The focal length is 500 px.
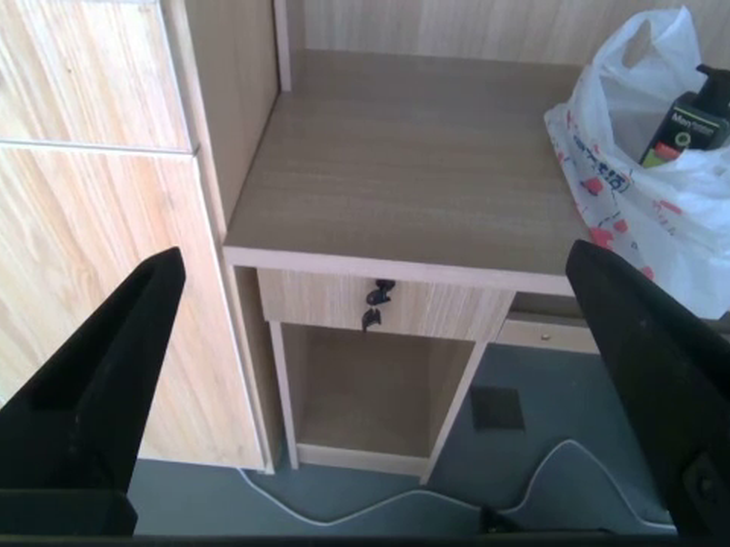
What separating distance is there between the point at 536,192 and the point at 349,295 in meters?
0.26

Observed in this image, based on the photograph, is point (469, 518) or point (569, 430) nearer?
point (469, 518)

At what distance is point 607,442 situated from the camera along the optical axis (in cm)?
114.2

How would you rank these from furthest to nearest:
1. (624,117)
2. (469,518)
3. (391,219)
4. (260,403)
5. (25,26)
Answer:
1. (469,518)
2. (260,403)
3. (624,117)
4. (391,219)
5. (25,26)

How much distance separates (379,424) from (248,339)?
457mm

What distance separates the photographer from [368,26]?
79.1cm

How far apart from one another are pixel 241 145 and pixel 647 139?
1.666 feet

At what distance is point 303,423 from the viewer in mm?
1011

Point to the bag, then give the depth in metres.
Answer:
[692,198], 0.447 metres

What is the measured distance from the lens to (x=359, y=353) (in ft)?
3.68

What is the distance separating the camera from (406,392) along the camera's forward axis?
107.1 cm

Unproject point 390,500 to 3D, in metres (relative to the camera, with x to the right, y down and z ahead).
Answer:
(0.051, 0.477, 1.039)

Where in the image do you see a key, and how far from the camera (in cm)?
(373, 300), 55.4 cm

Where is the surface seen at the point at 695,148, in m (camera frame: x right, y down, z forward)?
(0.367, -0.140, 0.586)

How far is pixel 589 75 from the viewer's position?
0.60 meters

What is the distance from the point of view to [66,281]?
0.59m

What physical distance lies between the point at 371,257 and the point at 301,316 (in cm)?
14.8

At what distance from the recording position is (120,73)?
38.8cm

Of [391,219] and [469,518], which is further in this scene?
[469,518]
